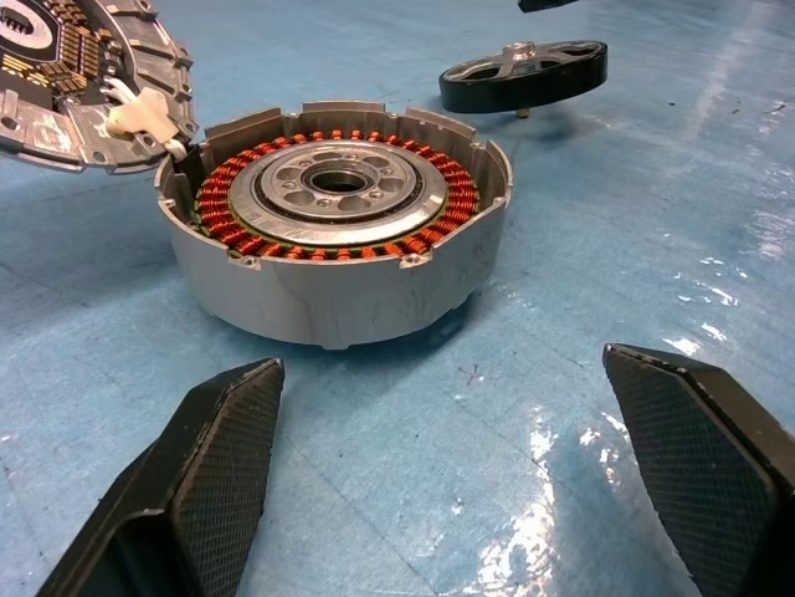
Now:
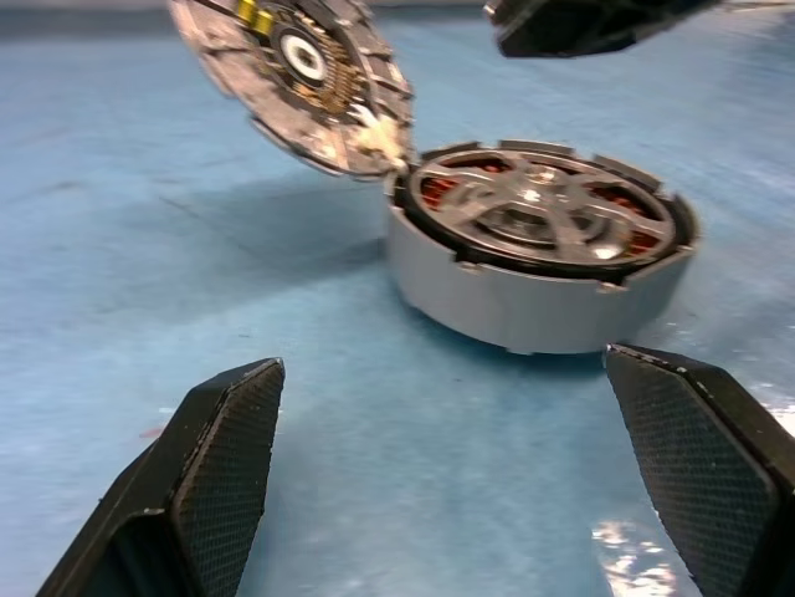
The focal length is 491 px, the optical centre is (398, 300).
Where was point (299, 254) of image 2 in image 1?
[81, 263]
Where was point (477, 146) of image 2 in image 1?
[277, 113]
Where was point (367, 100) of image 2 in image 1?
[121, 70]
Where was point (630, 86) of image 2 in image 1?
[479, 37]
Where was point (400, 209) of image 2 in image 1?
[164, 200]
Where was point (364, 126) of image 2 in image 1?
[119, 103]
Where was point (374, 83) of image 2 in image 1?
[130, 49]
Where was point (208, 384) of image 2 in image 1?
on the gripper
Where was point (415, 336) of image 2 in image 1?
[212, 344]
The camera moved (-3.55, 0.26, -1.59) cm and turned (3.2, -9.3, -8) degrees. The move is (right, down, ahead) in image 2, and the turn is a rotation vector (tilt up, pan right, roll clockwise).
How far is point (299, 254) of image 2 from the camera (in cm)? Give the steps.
Same point in image 1: (81, 263)
Lens distortion: small
Without the rotation = (81, 263) rotated by (-3.2, 9.3, 8) degrees = (190, 258)
Parallax in x = 190 - 299 = -109 px
Pixels from centre = 190 - 398 = -208 px
Depth = (focal length · move right - pixels from centre · move ahead) / parallax = (491 · (-3.55) - (-208) · (-1.59)) / (-109) = (-1743.05 - 330.72) / (-109) = -2073.77 / (-109) = 19.0 cm
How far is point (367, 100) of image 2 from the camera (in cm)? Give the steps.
Same point in image 1: (121, 70)
Lens distortion: small
Without the rotation = (121, 70) rotated by (-3.2, 9.3, 8) degrees = (252, 89)
Parallax in x = 252 - 367 = -115 px
Pixels from centre = 252 - 398 = -146 px
Depth = (focal length · move right - pixels from centre · move ahead) / parallax = (491 · (-3.55) - (-146) · (-1.59)) / (-115) = (-1743.05 - 232.14) / (-115) = -1975.19 / (-115) = 17.2 cm
